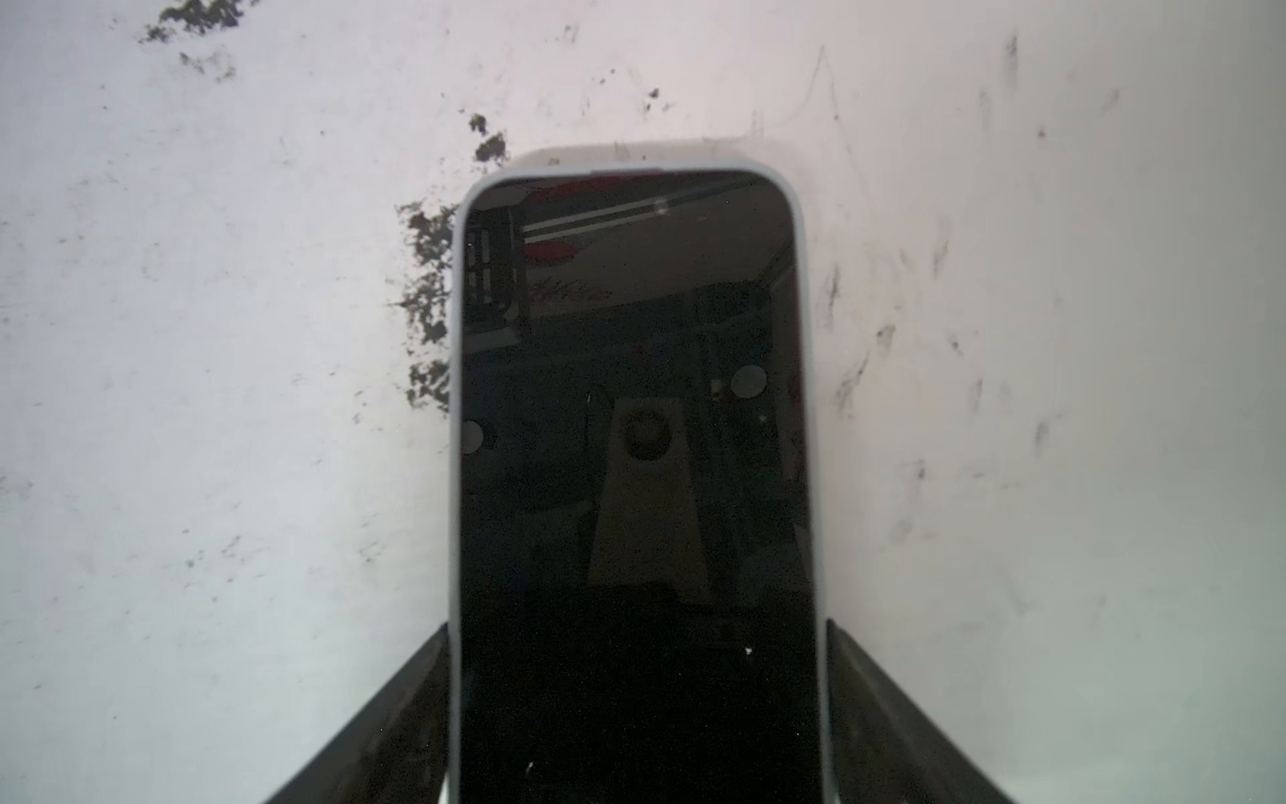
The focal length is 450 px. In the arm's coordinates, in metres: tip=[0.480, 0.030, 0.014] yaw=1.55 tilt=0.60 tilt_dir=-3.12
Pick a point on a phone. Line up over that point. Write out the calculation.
Phone: pixel (640, 679)
Spot straight below the gripper: (642, 654)
Gap right in the image ≈ -0.001 m
Gap up in the image ≈ -0.002 m
Image right, in the arm's axes = (cos(yaw), sin(yaw)) = (cos(1.55), sin(1.55)) = (0.021, 1.000)
Image up, in the arm's axes = (-sin(yaw), cos(yaw)) = (-1.000, 0.021)
Move = gap right × image right + gap up × image up = -0.001 × (0.021, 1.000) + (-0.002) × (-1.000, 0.021) = (0.002, -0.001) m
Goal = tip + move = (0.480, 0.030) + (0.002, -0.001) = (0.482, 0.029) m
Distance to move = √(0.002² + (-0.001)²) = 0.002 m
Lined up before moving (within 0.02 m)? 0.002 < 0.02, so yes
